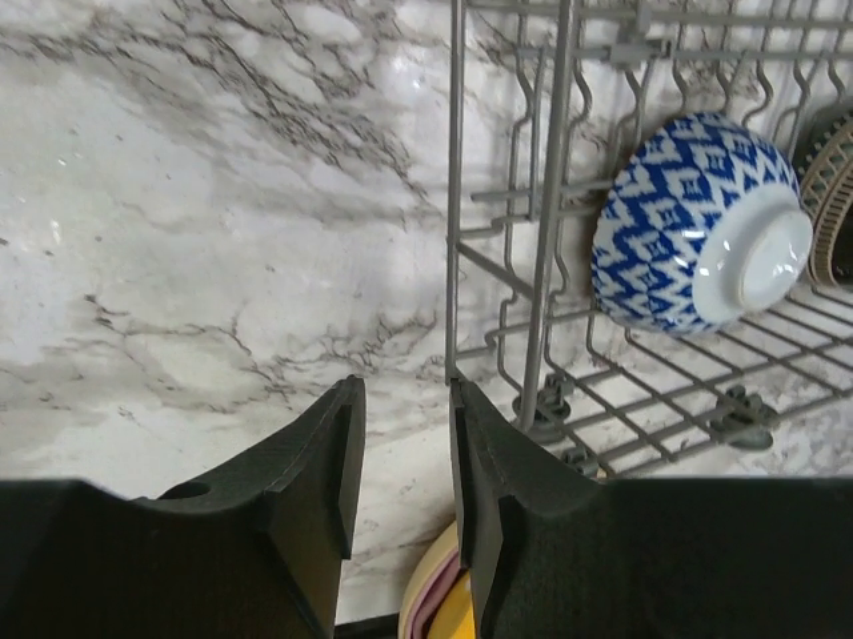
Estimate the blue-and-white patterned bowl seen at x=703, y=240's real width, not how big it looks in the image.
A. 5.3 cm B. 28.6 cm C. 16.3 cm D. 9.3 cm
D
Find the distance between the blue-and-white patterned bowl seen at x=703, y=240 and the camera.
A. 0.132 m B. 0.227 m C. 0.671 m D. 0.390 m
B
